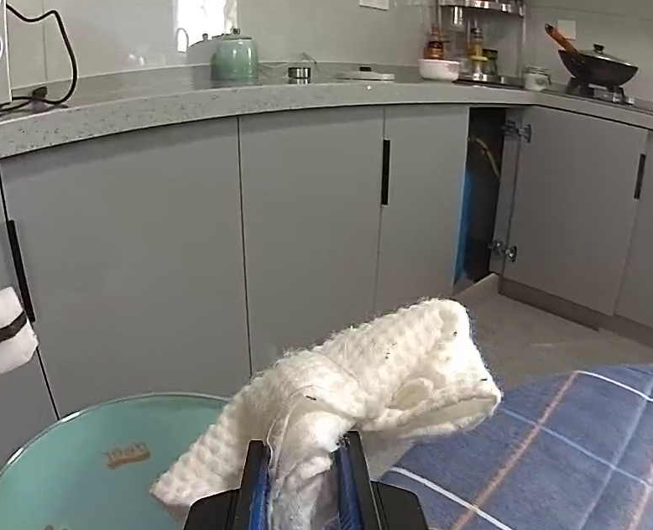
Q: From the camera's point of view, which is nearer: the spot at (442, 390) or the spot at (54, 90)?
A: spot at (442, 390)
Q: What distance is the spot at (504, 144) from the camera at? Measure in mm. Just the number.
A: 1742
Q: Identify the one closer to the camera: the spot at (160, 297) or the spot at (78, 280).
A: spot at (78, 280)
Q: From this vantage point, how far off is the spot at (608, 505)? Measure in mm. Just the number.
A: 250
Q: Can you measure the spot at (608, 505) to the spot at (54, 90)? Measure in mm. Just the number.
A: 1254
